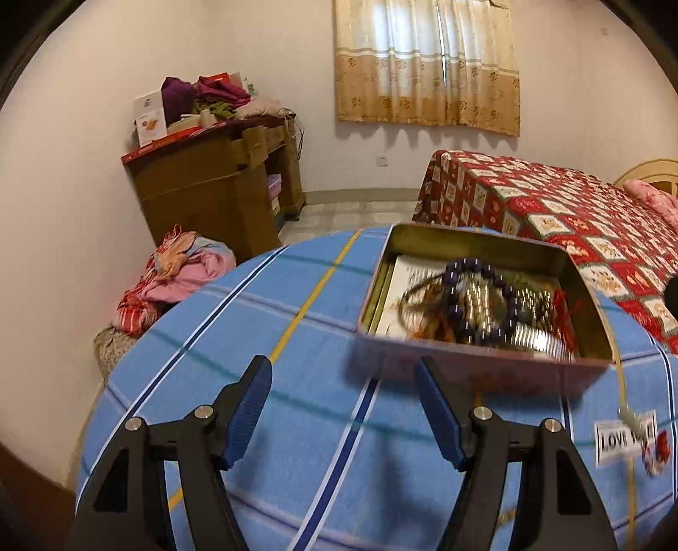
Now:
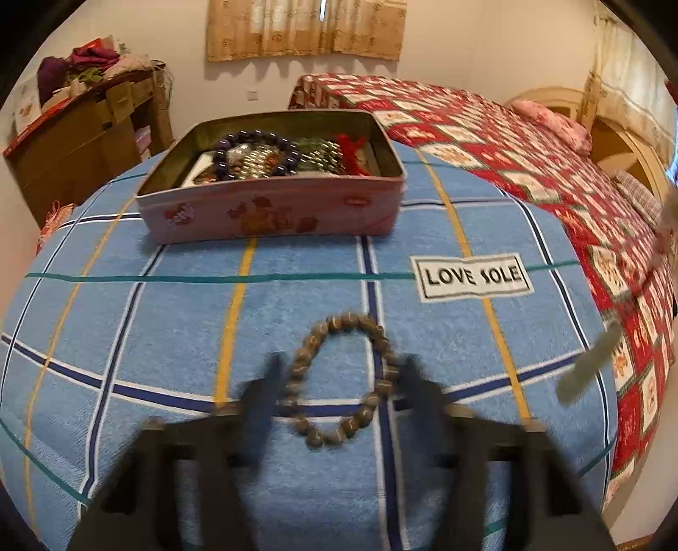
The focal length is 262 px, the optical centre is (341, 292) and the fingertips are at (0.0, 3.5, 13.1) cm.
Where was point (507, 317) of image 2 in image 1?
[639, 473]
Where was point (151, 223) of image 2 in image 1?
[372, 359]
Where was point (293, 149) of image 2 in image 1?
[512, 295]
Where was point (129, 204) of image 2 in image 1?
[311, 302]
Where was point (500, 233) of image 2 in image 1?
[647, 392]
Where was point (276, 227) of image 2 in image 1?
[504, 390]
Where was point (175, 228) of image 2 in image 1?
[401, 373]
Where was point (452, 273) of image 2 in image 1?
[616, 437]
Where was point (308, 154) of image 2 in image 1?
[518, 295]
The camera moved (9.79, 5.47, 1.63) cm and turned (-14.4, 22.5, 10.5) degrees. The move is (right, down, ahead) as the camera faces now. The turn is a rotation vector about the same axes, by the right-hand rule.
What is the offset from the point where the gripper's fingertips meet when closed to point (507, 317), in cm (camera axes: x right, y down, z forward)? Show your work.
In image 1: (639, 473)
Lens distortion: too large to triangulate
Depth by eye ≈ 14.6 cm
Right of the camera ≈ 10.9 cm
Down from the camera ≈ 1.6 cm
From the fingertips = (right, down, depth) - fingertips = (10.9, 1.6, 14.6) - (0.0, 3.5, 13.1) = (10.9, -1.9, 1.5) cm
Between the fingers? no
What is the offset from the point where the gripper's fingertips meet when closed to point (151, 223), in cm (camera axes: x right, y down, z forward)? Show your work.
In image 1: (372, 359)
Lens distortion: too large to triangulate
Depth by eye ≈ 15.0 cm
Right of the camera ≈ -14.0 cm
Down from the camera ≈ -5.1 cm
From the fingertips = (right, down, depth) - fingertips = (-14.0, -5.1, 15.0) - (0.0, 3.5, 13.1) = (-14.0, -8.6, 1.9) cm
Between the fingers? no
